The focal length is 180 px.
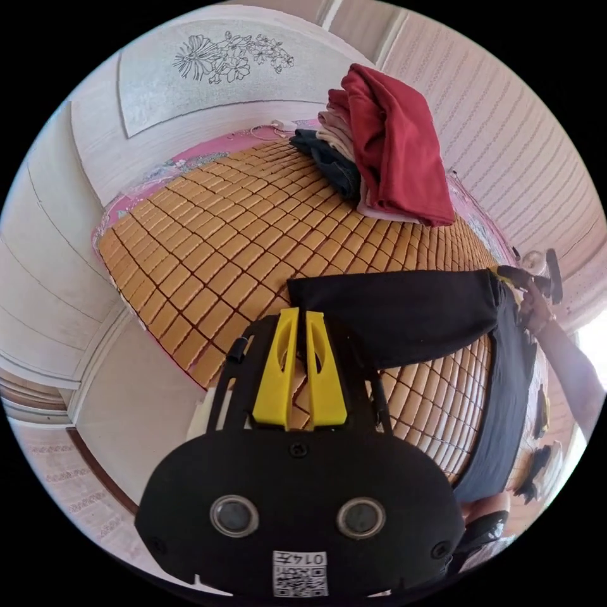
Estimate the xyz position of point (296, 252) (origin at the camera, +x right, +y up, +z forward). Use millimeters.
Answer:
(-12, 69, 212)

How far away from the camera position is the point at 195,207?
0.206m

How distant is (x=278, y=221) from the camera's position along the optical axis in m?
0.226

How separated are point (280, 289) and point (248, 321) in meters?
0.048

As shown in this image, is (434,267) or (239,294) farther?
(434,267)

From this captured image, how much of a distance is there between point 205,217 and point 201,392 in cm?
21.7

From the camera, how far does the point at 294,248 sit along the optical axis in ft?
0.705

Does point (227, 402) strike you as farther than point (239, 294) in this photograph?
No

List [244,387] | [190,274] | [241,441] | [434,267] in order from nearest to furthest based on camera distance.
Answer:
1. [241,441]
2. [244,387]
3. [190,274]
4. [434,267]

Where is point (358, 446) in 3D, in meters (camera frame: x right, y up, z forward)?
(0.017, -0.044, 0.045)

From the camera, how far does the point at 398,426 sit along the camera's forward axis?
0.157 meters

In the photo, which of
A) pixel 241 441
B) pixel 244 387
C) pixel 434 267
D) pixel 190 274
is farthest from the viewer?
pixel 434 267

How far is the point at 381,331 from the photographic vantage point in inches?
7.48

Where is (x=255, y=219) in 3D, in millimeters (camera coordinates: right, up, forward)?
(-70, 122, 220)

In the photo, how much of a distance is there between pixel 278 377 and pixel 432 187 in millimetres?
379

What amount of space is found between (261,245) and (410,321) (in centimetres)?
20.9

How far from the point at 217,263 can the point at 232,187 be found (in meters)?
0.157

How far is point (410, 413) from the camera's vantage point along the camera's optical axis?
164mm

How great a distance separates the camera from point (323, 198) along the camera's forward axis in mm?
270

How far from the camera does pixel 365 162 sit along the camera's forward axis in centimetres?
19.3

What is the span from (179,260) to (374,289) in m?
0.237

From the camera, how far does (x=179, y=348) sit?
0.145 metres

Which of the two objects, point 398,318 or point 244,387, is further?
point 398,318
